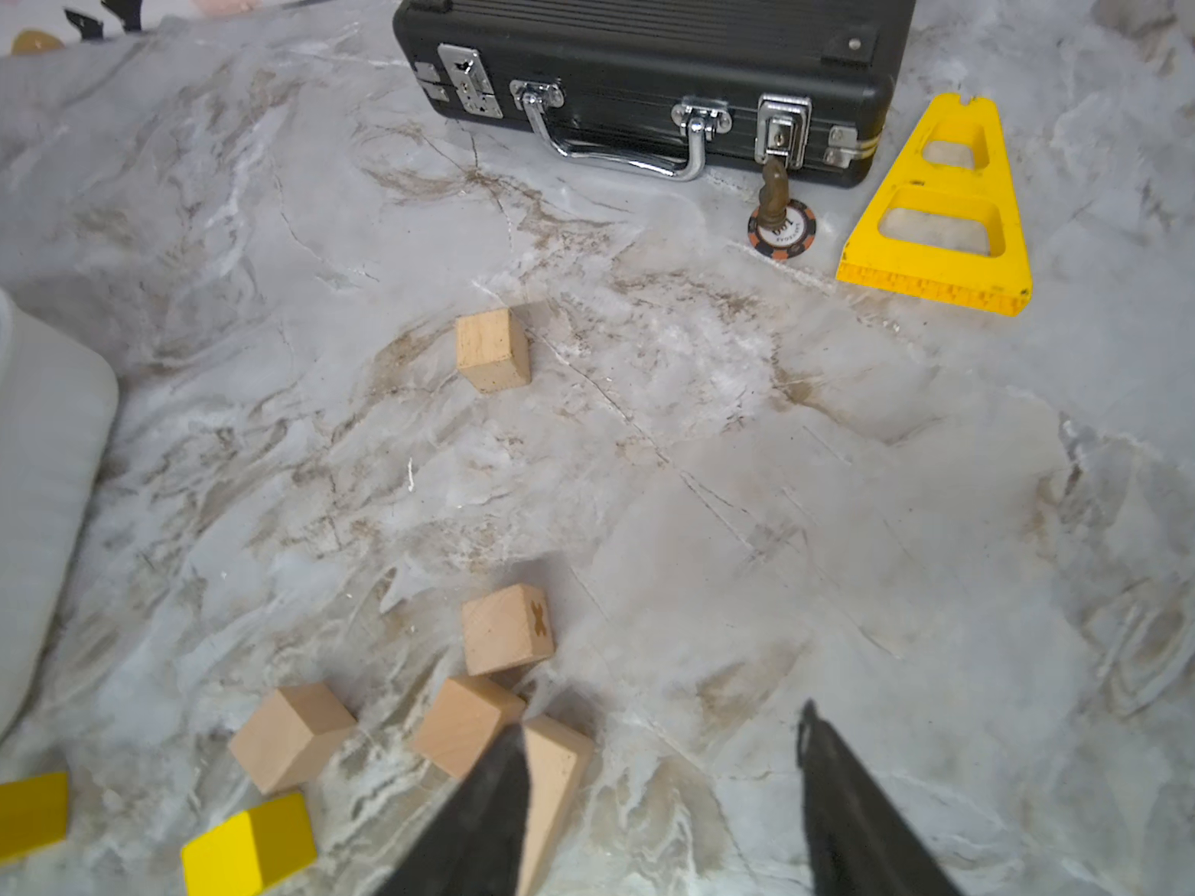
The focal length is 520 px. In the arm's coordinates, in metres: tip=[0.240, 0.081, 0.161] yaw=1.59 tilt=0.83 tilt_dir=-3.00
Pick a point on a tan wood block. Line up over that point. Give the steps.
Tan wood block: pixel (506, 620)
Where the gripper would land: (713, 698)
Error right in the image ≈ -0.087 m
Error up in the image ≈ 0.030 m
Image right, in the arm's axes = (cos(yaw), sin(yaw)) = (cos(1.59), sin(1.59)) = (-0.019, 1.000)
Image up, in the arm's axes = (-sin(yaw), cos(yaw)) = (-1.000, -0.019)
Move = error right × image right + error up × image up = -0.087 × (-0.019, 1.000) + 0.030 × (-1.000, -0.019) = (-0.028, -0.088) m
Target = tip + move = (0.240, 0.081) + (-0.028, -0.088) = (0.212, -0.007) m
Distance to move = √((-0.028)² + (-0.088)²) = 0.092 m
Lined up already (within 0.02 m)? 0.092 ≥ 0.02, so no
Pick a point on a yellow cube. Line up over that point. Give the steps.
Yellow cube: pixel (257, 849)
Where the gripper would land: (713, 698)
Error right in the image ≈ -0.183 m
Error up in the image ≈ -0.054 m
Image right, in the arm's axes = (cos(yaw), sin(yaw)) = (cos(1.59), sin(1.59)) = (-0.019, 1.000)
Image up, in the arm's axes = (-sin(yaw), cos(yaw)) = (-1.000, -0.019)
Move = error right × image right + error up × image up = -0.183 × (-0.019, 1.000) + (-0.054) × (-1.000, -0.019) = (0.057, -0.182) m
Target = tip + move = (0.240, 0.081) + (0.057, -0.182) = (0.297, -0.101) m
Distance to move = √(0.057² + (-0.182)²) = 0.191 m
Lined up already (within 0.02 m)? 0.191 ≥ 0.02, so no
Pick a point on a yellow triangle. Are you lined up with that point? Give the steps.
Yellow triangle: pixel (981, 281)
Where the gripper would land: (713, 698)
Error right in the image ≈ 0.143 m
Error up in the image ≈ 0.186 m
Image right, in the arm's axes = (cos(yaw), sin(yaw)) = (cos(1.59), sin(1.59)) = (-0.019, 1.000)
Image up, in the arm's axes = (-sin(yaw), cos(yaw)) = (-1.000, -0.019)
Move = error right × image right + error up × image up = 0.143 × (-0.019, 1.000) + 0.186 × (-1.000, -0.019) = (-0.189, 0.139) m
Target = tip + move = (0.240, 0.081) + (-0.189, 0.139) = (0.051, 0.220) m
Distance to move = √((-0.189)² + 0.139²) = 0.235 m
Lined up (within 0.02 m)? 0.235 ≥ 0.02, so no
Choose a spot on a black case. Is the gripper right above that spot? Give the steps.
Black case: pixel (629, 55)
Where the gripper would land: (713, 698)
Error right in the image ≈ -0.035 m
Error up in the image ≈ 0.302 m
Image right, in the arm's axes = (cos(yaw), sin(yaw)) = (cos(1.59), sin(1.59)) = (-0.019, 1.000)
Image up, in the arm's axes = (-sin(yaw), cos(yaw)) = (-1.000, -0.019)
Move = error right × image right + error up × image up = -0.035 × (-0.019, 1.000) + 0.302 × (-1.000, -0.019) = (-0.301, -0.041) m
Target = tip + move = (0.240, 0.081) + (-0.301, -0.041) = (-0.061, 0.040) m
Distance to move = √((-0.301)² + (-0.041)²) = 0.304 m
Lined up (within 0.02 m)? 0.304 ≥ 0.02, so no
